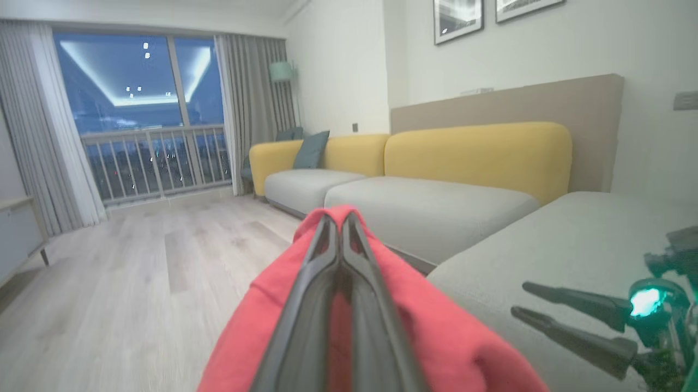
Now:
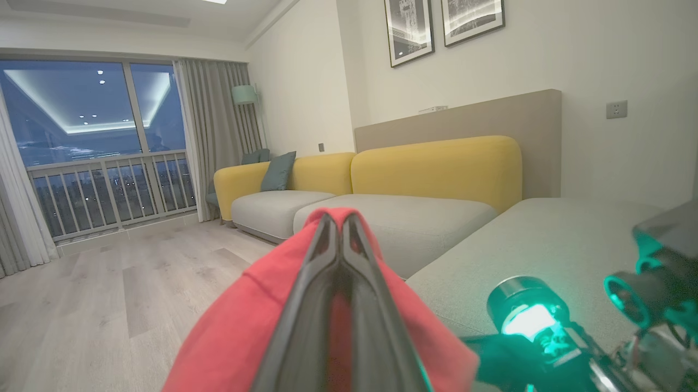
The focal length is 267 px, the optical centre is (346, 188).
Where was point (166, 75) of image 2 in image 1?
[207, 50]
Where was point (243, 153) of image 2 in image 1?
[277, 130]
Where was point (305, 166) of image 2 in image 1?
[338, 146]
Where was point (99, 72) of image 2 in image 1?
[145, 45]
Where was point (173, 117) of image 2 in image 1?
[212, 93]
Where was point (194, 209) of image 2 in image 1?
[229, 183]
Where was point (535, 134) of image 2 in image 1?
[590, 122]
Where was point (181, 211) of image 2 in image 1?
[218, 184]
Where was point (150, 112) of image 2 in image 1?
[190, 87]
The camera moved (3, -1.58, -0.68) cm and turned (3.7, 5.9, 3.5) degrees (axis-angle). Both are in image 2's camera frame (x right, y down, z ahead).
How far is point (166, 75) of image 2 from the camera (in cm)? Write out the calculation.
In image 1: (207, 50)
Lens distortion: small
With the camera's turn undone = (207, 50) rotated by (-3.7, -5.9, -3.5) degrees = (167, 73)
Shift in y = 73 - 75 = -2 px, too small to triangulate
Estimated depth: about 356.5 cm
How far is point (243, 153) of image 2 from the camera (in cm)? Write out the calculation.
In image 1: (277, 130)
Lens distortion: small
With the camera's turn undone = (277, 130) rotated by (-3.7, -5.9, -3.5) degrees = (245, 151)
Shift in x = 245 - 243 = 2 px, too small to triangulate
Estimated depth: about 394.5 cm
